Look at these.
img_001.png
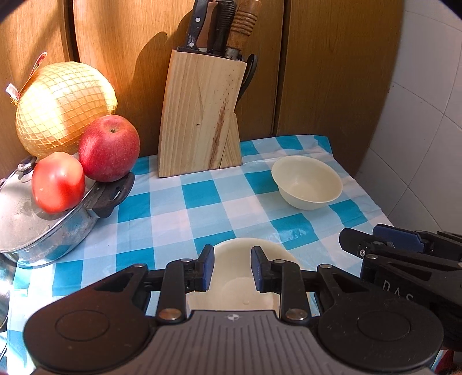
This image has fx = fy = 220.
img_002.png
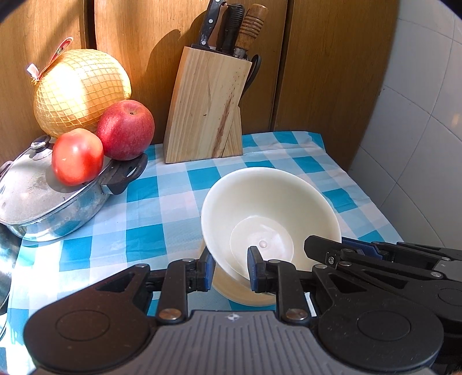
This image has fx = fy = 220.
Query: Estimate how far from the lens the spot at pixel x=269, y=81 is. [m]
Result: 0.416 meters
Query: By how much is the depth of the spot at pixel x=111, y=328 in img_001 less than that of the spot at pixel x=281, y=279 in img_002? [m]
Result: 0.038 meters
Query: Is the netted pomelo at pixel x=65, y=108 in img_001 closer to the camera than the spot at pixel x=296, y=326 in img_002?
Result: No
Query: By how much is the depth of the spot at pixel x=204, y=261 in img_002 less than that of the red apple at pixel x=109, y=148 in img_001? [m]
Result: 0.096 meters
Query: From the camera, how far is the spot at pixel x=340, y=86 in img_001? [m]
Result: 0.412 meters
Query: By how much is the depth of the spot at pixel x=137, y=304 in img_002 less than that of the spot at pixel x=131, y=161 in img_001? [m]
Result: 0.172 meters
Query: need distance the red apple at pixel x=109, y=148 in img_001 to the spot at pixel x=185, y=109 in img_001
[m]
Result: 0.136 meters
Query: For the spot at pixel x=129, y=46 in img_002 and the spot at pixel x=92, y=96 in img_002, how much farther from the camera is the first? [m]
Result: 0.061 meters
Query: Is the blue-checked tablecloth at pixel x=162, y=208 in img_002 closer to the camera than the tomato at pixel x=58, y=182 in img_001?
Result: No
